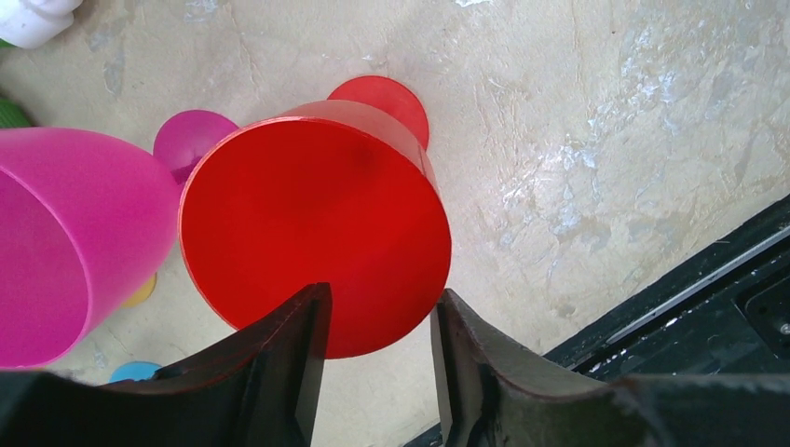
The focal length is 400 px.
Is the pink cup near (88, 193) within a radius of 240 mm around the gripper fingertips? yes
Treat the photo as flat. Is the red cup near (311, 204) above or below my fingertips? above
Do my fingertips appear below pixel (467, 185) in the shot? yes
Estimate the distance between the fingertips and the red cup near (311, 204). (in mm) 50 mm
